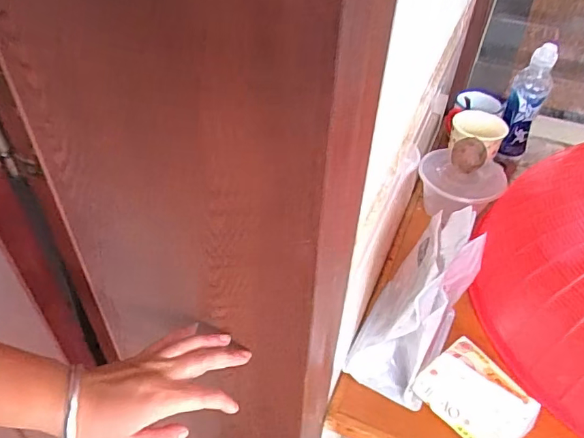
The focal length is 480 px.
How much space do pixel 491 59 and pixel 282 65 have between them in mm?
2344

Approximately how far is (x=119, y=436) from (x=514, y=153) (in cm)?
88.5

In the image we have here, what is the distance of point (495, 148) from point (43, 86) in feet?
2.63

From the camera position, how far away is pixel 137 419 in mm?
367

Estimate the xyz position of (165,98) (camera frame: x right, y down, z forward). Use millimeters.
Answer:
(-81, -77, 305)

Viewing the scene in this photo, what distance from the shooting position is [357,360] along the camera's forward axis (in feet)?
2.11

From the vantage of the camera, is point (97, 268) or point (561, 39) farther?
point (561, 39)

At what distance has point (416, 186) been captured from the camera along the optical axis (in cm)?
93.0

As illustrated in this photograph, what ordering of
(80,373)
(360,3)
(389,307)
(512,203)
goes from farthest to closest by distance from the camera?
(512,203) → (389,307) → (80,373) → (360,3)

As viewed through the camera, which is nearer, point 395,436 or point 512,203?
point 395,436

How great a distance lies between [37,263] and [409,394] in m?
0.47

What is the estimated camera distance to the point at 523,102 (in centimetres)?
90.0

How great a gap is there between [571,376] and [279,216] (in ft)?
1.58

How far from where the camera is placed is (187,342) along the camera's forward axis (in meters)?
0.41

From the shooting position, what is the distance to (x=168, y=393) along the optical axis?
1.245ft

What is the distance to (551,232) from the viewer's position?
0.64 m

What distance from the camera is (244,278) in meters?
0.38

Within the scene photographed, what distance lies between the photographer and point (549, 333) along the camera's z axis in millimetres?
605

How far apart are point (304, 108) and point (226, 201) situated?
0.10 metres

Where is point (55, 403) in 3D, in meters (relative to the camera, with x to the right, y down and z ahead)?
(-0.177, 0.138, 0.356)

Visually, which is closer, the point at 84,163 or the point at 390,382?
the point at 84,163

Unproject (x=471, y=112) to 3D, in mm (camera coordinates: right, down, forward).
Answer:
(354, -210, 946)

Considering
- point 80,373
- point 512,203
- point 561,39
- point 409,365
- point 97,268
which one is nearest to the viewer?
point 80,373
